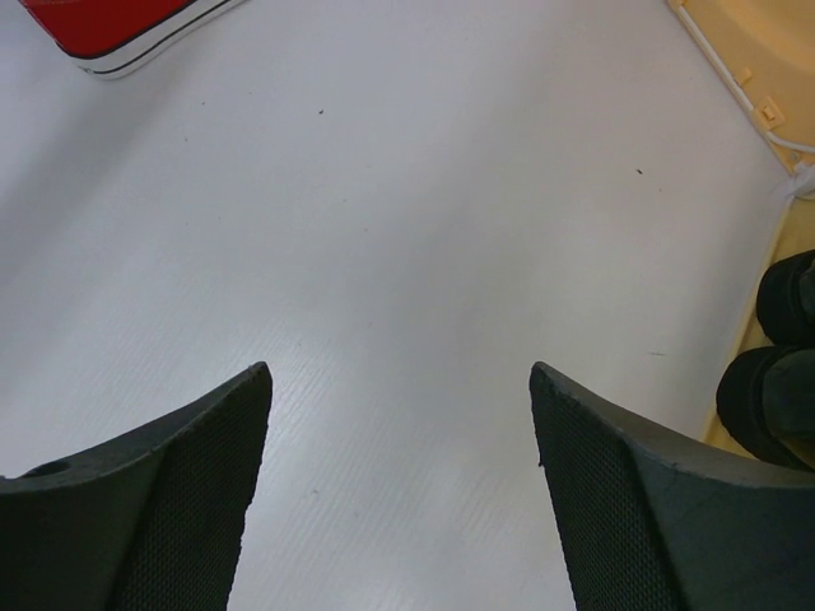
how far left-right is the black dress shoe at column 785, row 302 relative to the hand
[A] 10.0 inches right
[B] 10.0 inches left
A
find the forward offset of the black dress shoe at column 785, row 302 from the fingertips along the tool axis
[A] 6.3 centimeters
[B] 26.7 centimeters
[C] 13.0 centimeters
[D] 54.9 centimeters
C
